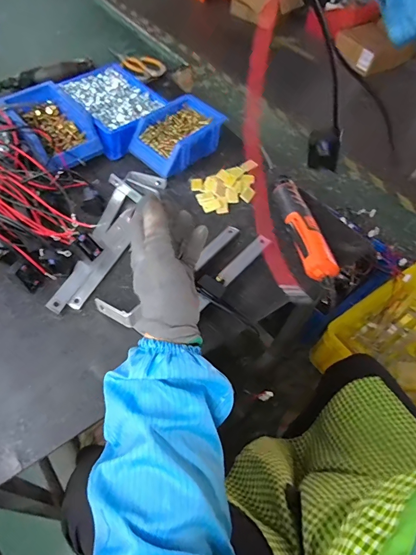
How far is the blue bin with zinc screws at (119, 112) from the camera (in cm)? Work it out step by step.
Opposite edges: (72, 78), (124, 155)
Actual size parallel to the image plane ≈ 18.5 cm
Size in the image = √((124 - 72)² + (155 - 78)²) = 93 px
Focal length ≈ 370 px
Depth = focal length × actual size / size in the image = 370 × 18.5 / 93 = 73.6 cm
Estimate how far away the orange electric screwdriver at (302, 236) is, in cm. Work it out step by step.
Opposite edges: (278, 181), (326, 278)
Actual size parallel to the image plane ≈ 16.9 cm
Size in the image = √((326 - 278)² + (278 - 181)²) = 108 px
Depth = focal length × actual size / size in the image = 370 × 16.9 / 108 = 57.9 cm
